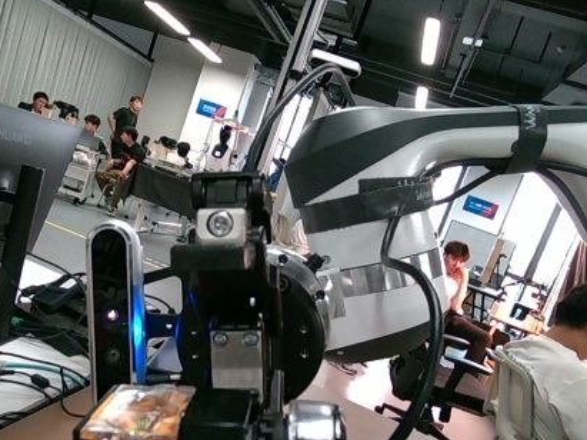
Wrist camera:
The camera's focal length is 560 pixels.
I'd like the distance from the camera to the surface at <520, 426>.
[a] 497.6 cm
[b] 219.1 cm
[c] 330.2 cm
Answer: b
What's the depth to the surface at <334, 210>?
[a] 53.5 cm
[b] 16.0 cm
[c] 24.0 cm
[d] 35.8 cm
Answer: d
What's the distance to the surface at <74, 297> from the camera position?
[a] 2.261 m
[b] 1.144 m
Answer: b
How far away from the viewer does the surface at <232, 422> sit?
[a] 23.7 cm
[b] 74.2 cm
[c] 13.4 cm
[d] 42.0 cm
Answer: c
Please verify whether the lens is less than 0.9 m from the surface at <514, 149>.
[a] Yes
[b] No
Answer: a
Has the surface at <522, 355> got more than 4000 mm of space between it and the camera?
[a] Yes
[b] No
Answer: b
